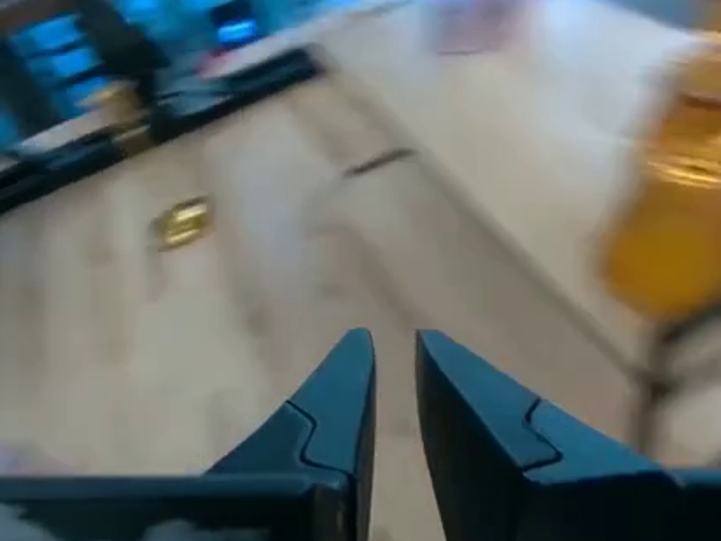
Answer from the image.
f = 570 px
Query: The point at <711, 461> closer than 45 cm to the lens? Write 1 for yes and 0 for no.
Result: 1
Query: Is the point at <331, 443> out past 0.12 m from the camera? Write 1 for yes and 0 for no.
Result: 0
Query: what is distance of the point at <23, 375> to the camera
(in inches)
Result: ~19.6 in.
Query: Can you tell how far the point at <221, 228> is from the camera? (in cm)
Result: ~57.9 cm.
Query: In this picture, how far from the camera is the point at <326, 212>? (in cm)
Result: ~55.8 cm.
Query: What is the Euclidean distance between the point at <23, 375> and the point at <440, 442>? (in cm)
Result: ~51.7 cm.
